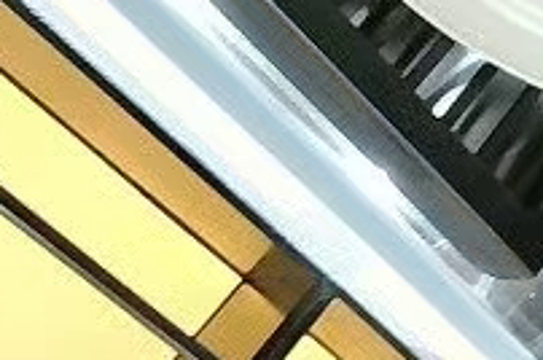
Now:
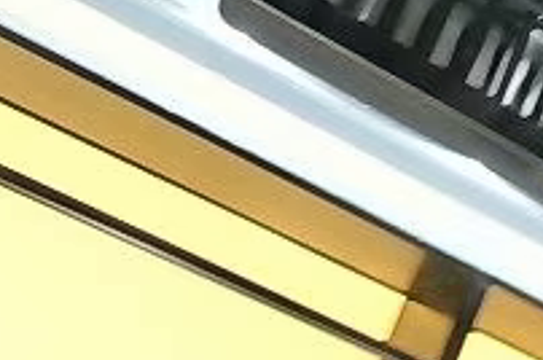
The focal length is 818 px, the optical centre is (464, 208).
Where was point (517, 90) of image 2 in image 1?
[434, 85]
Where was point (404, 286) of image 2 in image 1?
[237, 270]
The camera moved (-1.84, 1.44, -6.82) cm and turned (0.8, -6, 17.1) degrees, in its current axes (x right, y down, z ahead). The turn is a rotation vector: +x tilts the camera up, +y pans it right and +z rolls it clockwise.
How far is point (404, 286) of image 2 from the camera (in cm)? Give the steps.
In image 1: (237, 270)
Lens distortion: small
With the camera's turn undone = (237, 270) rotated by (-0.8, 6, -17.1) degrees = (355, 330)
Shift in x = 355 − 404 = -49 px
Pixels from centre = 355 − 464 = -109 px
Depth = (focal length × move right − pixels from centre × move ahead) ÷ shift = (818 × (-1.84) − (-109) × (-6.82)) ÷ (-49) = (-1505.12 − 743.38) ÷ (-49) = -2248.5 ÷ (-49) = 45.9 cm
